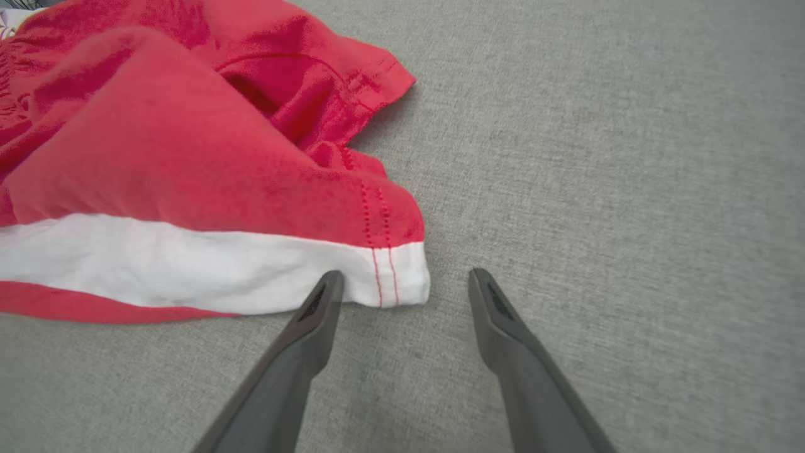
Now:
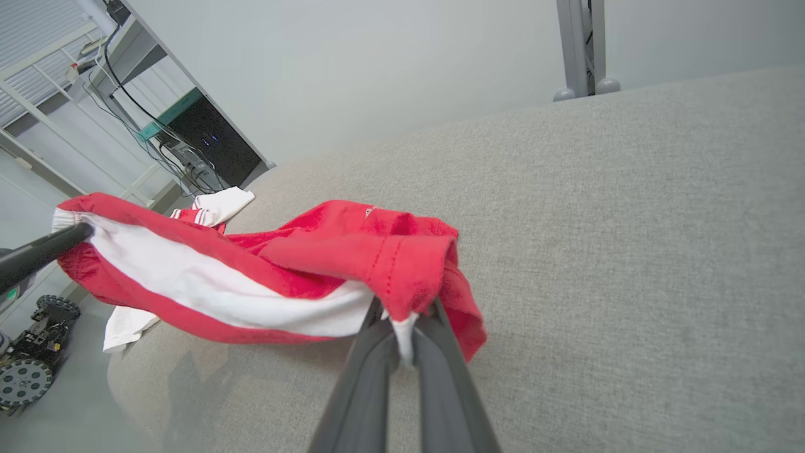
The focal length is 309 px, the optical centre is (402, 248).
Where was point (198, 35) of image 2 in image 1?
out of view
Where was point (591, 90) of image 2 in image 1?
out of view
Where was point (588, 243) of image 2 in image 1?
[644, 123]
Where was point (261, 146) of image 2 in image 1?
out of view
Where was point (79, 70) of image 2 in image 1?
out of view
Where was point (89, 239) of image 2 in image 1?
out of view
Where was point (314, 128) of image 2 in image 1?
out of view
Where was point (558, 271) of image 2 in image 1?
[595, 163]
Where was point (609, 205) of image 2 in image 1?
[672, 72]
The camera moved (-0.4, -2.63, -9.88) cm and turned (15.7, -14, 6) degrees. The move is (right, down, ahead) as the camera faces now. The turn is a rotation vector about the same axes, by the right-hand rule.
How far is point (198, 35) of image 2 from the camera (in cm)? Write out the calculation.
Match in image 1: out of view, so can't triangulate
Estimated depth ≈ 79.1 cm
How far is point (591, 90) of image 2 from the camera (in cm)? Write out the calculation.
Match in image 1: out of view, so can't triangulate
Estimated depth ≈ 57.7 cm
